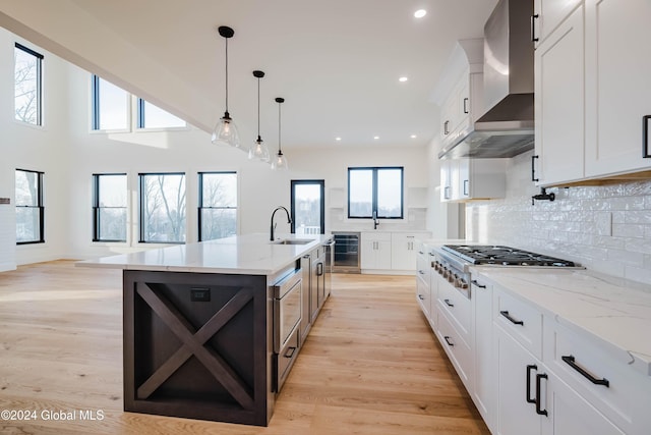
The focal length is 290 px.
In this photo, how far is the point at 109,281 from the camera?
503 centimetres

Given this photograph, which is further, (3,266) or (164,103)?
(3,266)

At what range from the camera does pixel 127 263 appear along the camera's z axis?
5.75 feet

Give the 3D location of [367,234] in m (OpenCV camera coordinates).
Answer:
(0.87, 0.36, 5.99)

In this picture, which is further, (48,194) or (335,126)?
(48,194)

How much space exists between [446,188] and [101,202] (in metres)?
8.34

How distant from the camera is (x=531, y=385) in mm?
1159

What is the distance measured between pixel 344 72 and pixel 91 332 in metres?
3.76

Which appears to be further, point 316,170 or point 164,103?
point 316,170

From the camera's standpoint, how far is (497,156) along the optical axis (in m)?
2.79

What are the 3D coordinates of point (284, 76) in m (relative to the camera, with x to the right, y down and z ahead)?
(-0.46, -1.56, 3.24)

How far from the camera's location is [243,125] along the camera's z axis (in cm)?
506

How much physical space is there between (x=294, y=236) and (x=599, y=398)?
3.32 metres

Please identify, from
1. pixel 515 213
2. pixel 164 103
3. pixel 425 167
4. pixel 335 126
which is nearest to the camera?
pixel 515 213

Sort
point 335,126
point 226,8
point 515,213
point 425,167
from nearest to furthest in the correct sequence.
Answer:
point 226,8
point 515,213
point 335,126
point 425,167

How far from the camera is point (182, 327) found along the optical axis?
1780 millimetres

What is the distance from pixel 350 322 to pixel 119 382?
2143 mm

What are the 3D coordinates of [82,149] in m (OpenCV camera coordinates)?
(-6.26, -1.76, 7.52)

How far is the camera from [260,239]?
336 centimetres

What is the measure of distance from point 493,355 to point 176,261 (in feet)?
6.25

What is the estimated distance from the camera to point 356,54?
2.76 m

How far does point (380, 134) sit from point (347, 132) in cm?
65

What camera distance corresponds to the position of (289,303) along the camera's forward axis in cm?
206
